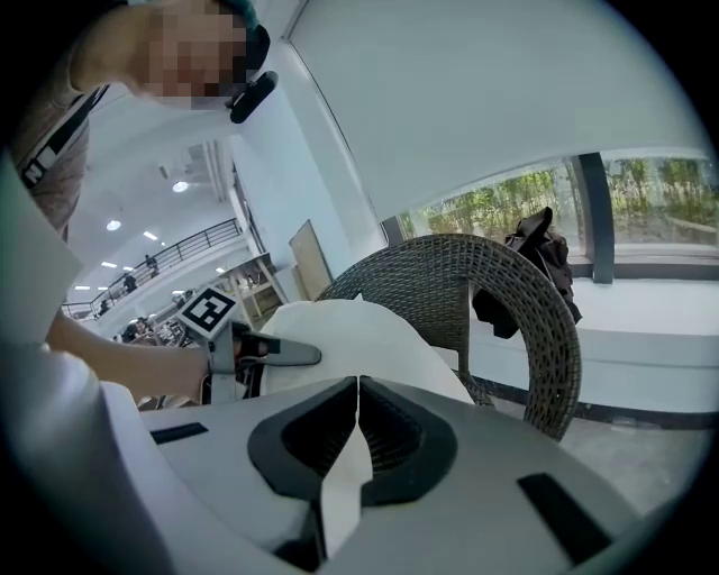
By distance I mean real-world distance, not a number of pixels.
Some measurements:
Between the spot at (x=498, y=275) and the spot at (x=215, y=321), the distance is 16 inches.
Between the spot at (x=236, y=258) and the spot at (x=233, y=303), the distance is 272 inches.
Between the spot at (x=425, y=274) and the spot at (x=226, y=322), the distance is 15 inches.
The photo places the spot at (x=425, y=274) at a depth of 14 inches.
